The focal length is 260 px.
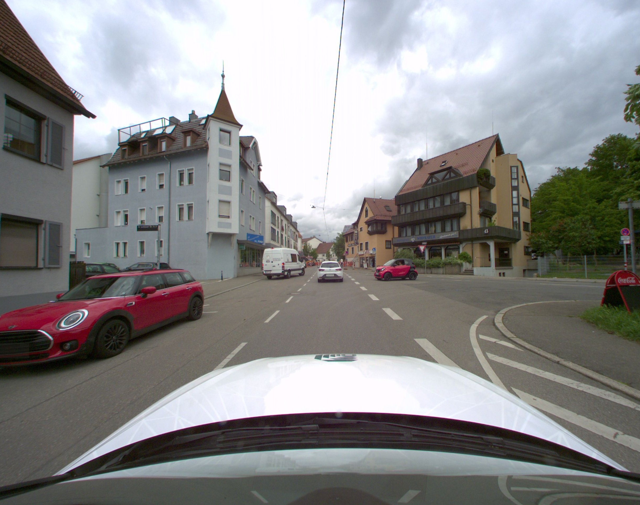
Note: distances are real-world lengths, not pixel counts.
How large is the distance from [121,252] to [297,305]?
82.3ft

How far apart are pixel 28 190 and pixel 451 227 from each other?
1191 inches

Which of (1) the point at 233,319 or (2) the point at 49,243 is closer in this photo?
(1) the point at 233,319

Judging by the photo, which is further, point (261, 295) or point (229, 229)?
point (229, 229)

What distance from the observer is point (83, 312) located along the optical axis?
4234 millimetres

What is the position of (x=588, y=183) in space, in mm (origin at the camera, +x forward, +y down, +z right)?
(25039, -7015, 27647)

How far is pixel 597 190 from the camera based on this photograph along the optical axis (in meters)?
26.6

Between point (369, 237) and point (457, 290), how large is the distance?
30.5 metres

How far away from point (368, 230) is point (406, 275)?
25.2m

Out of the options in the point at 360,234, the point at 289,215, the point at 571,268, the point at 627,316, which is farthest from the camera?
the point at 289,215

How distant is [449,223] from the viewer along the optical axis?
27.8m

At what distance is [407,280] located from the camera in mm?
16945

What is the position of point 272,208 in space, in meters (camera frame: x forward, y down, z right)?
(43.98, -7.43, -8.02)

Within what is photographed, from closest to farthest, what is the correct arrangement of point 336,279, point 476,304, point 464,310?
point 464,310 < point 476,304 < point 336,279

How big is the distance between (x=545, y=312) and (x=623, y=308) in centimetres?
139

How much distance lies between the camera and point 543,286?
1141 centimetres

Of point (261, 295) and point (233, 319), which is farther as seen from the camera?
point (261, 295)

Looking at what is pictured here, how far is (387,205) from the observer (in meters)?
42.4

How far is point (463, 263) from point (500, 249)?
28.0 feet

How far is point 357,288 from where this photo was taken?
13.0 metres

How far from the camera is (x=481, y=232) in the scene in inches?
947

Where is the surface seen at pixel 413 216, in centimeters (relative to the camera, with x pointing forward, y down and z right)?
(3053, -436, 1135)

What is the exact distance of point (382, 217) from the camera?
3922 centimetres
